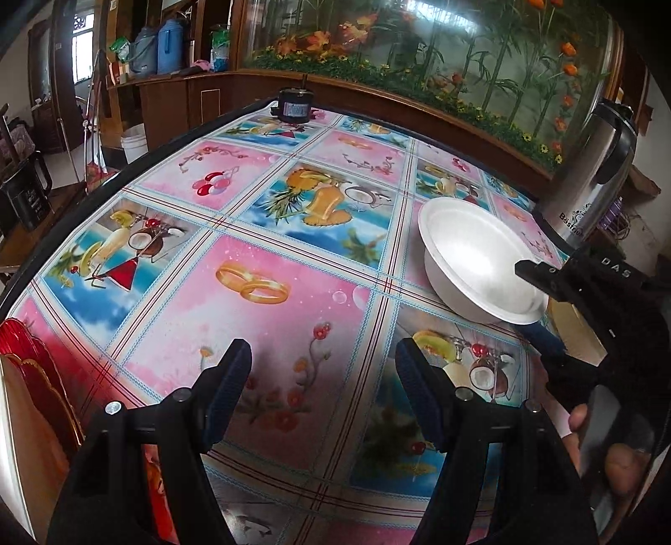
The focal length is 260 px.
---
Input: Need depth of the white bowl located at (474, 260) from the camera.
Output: The distance between the lens and the white bowl located at (474, 260) is 209 millimeters.
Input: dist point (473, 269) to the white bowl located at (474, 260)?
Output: In the real scene, point (473, 269) and the white bowl located at (474, 260) are separated by 8 millimeters, point to point.
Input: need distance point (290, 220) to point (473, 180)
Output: The distance of point (290, 220) from point (473, 180) is about 341 millimeters.
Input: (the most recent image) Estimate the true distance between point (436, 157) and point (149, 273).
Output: Straight-line distance, point (436, 157) to point (149, 273): 445 millimeters.
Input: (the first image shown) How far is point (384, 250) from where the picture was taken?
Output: The camera depth at point (384, 250) is 212 millimeters.
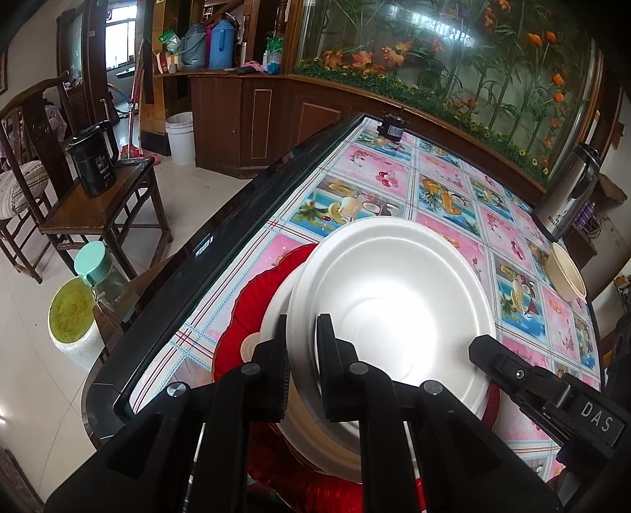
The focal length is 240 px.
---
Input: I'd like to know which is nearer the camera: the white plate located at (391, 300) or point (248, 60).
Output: Checking the white plate located at (391, 300) against point (248, 60), the one with less depth is the white plate located at (391, 300).
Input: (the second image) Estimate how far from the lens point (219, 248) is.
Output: Point (219, 248) is at a depth of 222 millimeters.
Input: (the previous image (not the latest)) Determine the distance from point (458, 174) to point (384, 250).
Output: Straight-line distance, point (458, 174) to point (384, 250): 273 millimeters.
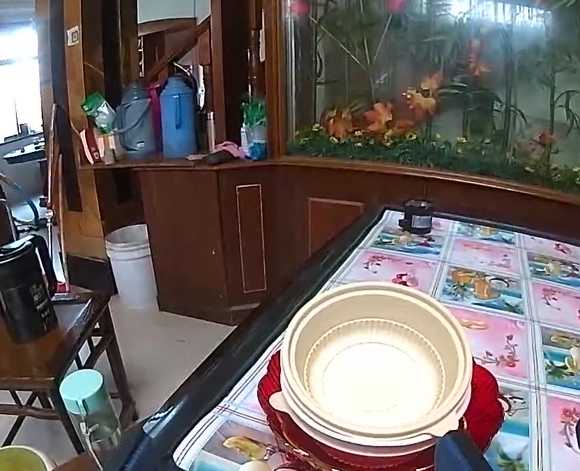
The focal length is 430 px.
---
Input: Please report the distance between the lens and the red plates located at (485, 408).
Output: The camera sees the red plates located at (485, 408) at a depth of 290 millimeters.
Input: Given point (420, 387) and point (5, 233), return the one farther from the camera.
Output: Between point (420, 387) and point (5, 233), the object deeper in the scene is point (5, 233).
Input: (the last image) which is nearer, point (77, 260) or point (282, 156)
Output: For point (77, 260) versus point (282, 156), closer to the camera is point (282, 156).
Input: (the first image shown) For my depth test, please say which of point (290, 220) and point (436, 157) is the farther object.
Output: Of point (290, 220) and point (436, 157), the more remote from the camera is point (436, 157).
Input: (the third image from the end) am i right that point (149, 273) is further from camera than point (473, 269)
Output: no
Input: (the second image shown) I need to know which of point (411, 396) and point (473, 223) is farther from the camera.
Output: Given point (411, 396) and point (473, 223), the farther one from the lens is point (473, 223).
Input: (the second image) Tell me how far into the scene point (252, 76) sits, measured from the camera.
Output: Point (252, 76) lies at roughly 1038 millimeters from the camera.
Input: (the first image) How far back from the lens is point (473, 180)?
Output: The distance between the lens and point (473, 180) is 365 millimeters.
